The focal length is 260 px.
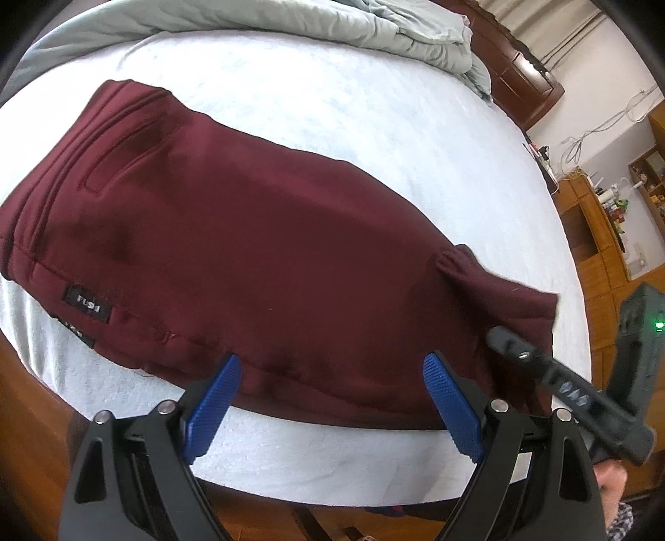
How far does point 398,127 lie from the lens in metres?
0.36

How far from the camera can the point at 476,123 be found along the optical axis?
2.088 feet

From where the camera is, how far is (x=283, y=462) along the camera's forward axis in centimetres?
14.8

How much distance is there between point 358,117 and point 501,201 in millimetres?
354

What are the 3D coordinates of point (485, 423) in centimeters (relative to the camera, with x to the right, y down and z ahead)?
(4.8, 4.2, 6.2)

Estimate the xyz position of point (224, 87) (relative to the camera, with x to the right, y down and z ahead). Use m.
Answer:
(-0.128, -0.239, 0.221)

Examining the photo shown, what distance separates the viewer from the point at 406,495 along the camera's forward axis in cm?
17.1

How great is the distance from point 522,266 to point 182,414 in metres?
0.50

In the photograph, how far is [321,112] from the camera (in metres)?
0.28

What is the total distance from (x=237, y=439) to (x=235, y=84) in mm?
370

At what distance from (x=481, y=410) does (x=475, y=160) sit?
1.936 feet

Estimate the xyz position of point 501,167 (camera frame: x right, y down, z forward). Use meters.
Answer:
(0.480, -0.333, 0.549)

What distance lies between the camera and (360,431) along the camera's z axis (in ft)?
0.59

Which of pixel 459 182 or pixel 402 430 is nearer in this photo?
pixel 402 430

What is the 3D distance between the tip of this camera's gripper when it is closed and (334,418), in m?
0.08

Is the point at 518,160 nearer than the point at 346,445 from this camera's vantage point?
No

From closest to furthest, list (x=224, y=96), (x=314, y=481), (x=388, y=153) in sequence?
(x=314, y=481) → (x=224, y=96) → (x=388, y=153)

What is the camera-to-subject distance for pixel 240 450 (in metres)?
0.14

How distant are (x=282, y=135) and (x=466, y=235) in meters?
0.26

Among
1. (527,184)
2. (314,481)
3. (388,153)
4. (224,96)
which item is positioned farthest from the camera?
(527,184)

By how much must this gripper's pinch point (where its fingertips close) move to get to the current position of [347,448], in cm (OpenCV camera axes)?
(1.4, 9.0, 4.0)

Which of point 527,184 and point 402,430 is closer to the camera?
point 402,430

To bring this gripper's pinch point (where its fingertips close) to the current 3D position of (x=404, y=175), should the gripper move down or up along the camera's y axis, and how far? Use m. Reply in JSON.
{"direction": "up", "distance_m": 0.174}

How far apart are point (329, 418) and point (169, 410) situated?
132mm

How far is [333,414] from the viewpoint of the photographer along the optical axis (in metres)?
0.17

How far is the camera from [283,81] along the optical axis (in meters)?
0.28

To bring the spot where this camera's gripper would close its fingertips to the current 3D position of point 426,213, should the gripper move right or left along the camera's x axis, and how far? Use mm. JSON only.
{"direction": "right", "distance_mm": 114}
